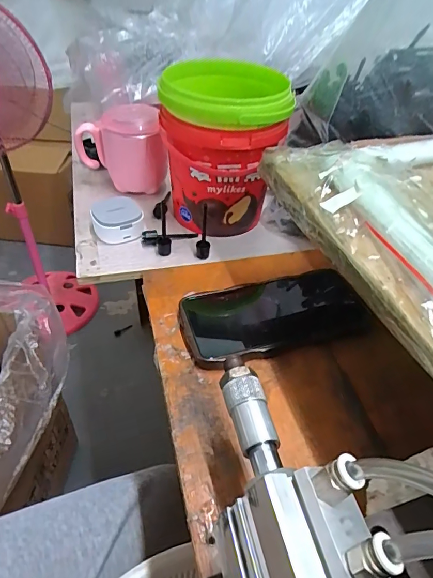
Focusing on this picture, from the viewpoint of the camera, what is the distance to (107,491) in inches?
17.69

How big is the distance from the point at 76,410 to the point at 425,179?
40.94 inches

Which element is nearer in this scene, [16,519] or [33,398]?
[16,519]

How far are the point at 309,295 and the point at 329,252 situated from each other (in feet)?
0.989

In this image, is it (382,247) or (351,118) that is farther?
(351,118)

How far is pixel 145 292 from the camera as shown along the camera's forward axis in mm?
404

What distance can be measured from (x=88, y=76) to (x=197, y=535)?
0.546m

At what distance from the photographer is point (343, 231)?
0.858 feet

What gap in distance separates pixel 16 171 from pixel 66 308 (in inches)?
20.16

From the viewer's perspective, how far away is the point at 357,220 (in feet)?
0.855

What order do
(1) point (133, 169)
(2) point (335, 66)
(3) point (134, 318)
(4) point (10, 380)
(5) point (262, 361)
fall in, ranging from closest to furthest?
(5) point (262, 361)
(2) point (335, 66)
(1) point (133, 169)
(4) point (10, 380)
(3) point (134, 318)

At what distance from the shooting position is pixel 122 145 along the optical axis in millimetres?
491

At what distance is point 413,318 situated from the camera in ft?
0.677

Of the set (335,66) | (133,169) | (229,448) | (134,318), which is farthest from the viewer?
(134,318)

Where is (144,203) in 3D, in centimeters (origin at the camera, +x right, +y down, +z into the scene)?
(-9.0, -10.7, 52.3)

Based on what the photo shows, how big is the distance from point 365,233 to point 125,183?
377mm

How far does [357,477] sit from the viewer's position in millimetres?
175

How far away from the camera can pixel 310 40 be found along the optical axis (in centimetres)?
49.8

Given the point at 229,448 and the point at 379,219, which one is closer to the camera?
the point at 379,219

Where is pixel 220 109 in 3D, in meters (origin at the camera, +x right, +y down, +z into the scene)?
(0.004, -0.161, 0.373)

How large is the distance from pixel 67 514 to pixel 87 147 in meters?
0.458

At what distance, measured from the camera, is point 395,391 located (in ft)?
1.092

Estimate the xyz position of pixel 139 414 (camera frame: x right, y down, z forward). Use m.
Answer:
(-0.205, 0.334, 1.106)
